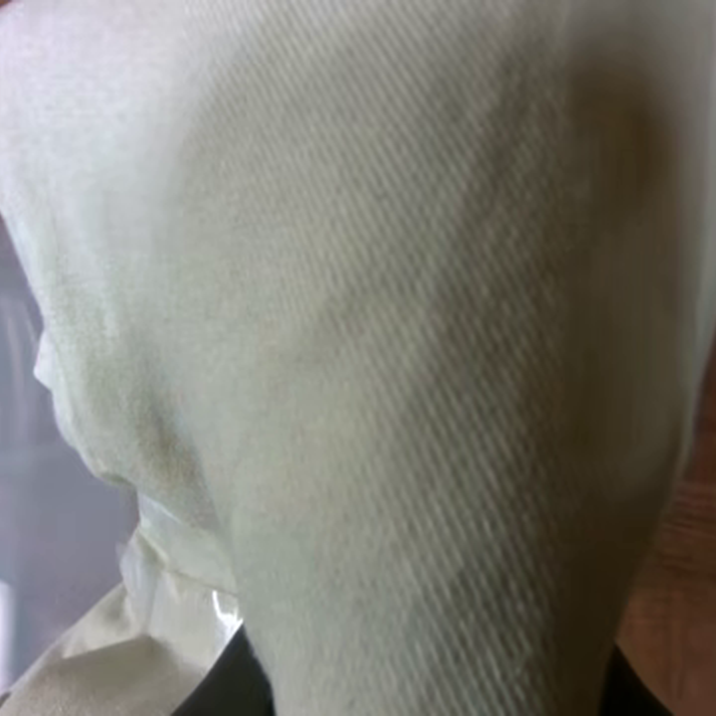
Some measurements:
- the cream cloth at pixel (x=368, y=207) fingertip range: 0.057 meters.
